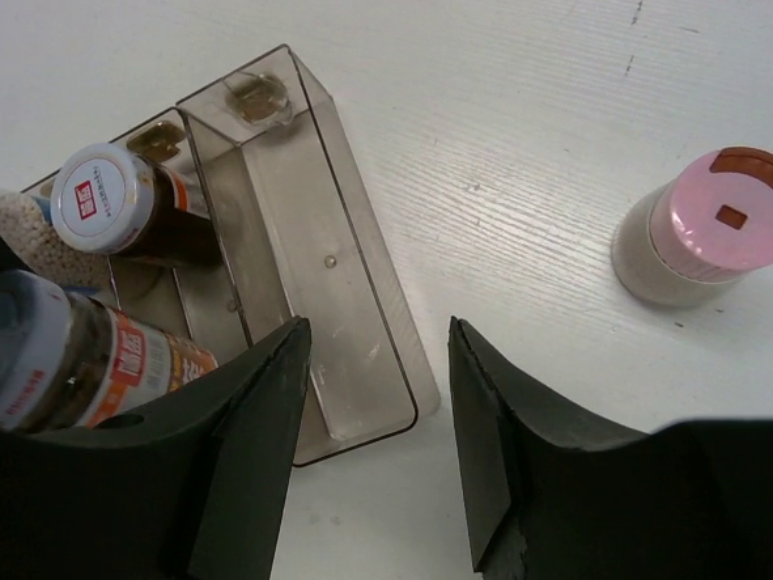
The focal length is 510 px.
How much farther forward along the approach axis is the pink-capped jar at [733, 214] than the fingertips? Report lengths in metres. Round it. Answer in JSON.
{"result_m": 0.05}
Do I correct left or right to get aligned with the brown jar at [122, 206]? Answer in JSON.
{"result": "left"}
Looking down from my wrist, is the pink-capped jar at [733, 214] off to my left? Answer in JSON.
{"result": false}
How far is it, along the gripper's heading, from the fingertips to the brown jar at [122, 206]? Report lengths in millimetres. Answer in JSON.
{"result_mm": 116}
